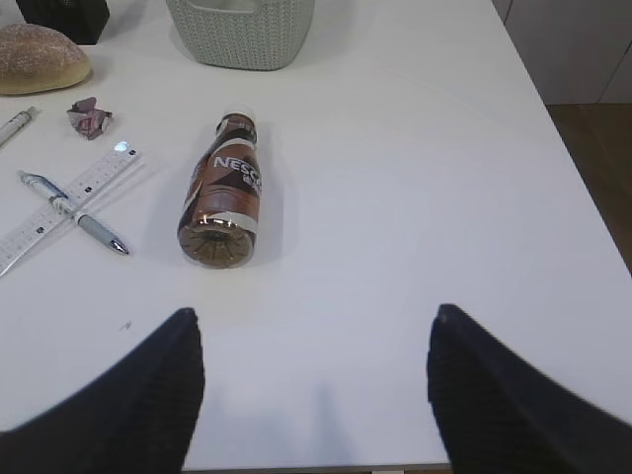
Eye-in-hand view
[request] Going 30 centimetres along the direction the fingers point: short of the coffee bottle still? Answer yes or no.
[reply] No
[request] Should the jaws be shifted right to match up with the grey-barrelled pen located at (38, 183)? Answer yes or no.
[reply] No
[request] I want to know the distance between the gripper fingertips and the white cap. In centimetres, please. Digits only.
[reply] 36.3
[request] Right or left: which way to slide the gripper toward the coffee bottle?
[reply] left
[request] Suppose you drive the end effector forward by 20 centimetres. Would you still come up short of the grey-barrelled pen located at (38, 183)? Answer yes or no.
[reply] Yes
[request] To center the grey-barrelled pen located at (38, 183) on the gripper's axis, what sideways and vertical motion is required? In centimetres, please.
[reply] left 23.6, down 7.6
